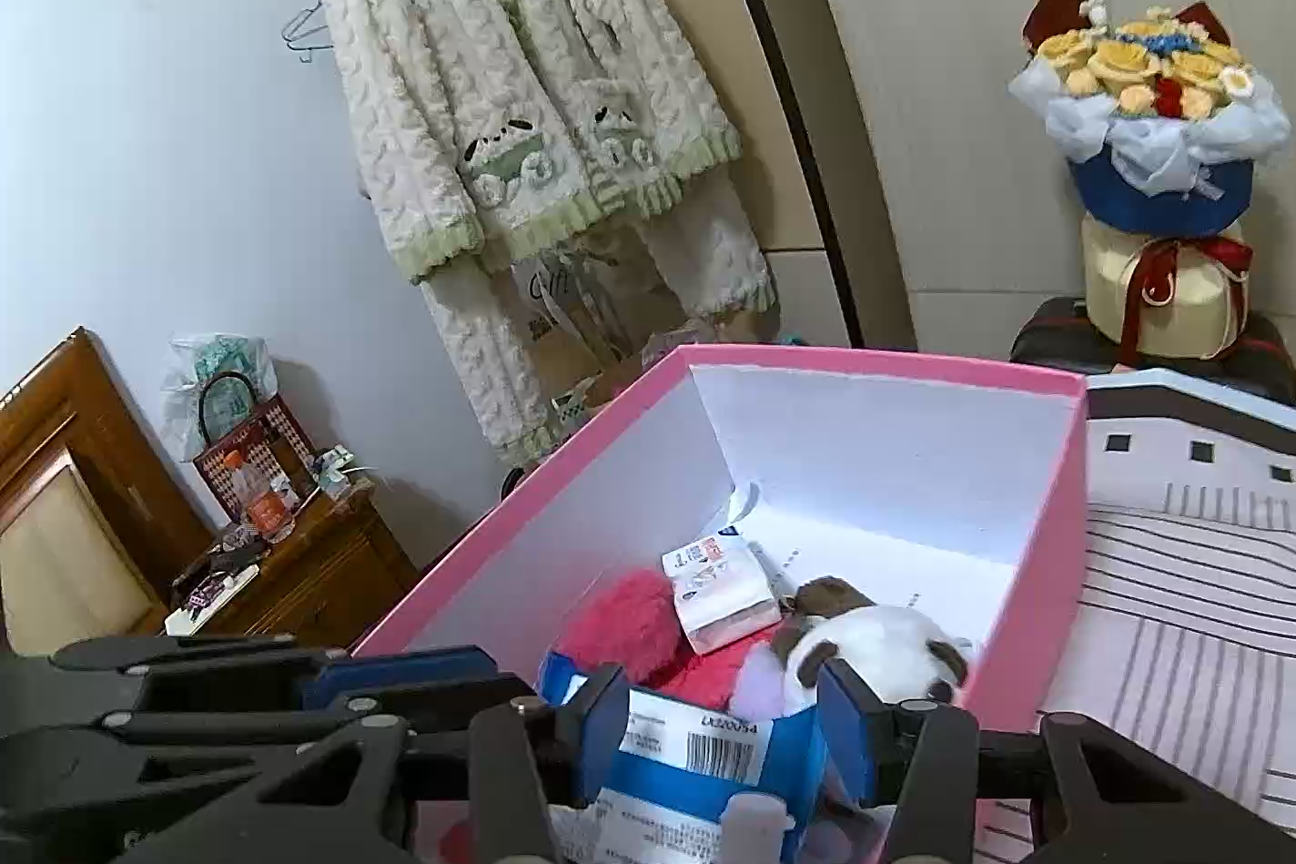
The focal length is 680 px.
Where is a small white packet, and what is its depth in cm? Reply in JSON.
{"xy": [718, 591], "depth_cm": 30.4}
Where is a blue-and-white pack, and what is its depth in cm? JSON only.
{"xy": [701, 758], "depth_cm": 21.0}
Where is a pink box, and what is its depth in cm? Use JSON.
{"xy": [1046, 551], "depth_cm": 19.2}
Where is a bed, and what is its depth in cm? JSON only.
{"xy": [1275, 585], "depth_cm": 24.8}
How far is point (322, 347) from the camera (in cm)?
125.8
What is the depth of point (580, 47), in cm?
82.9
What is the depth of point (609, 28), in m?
0.837
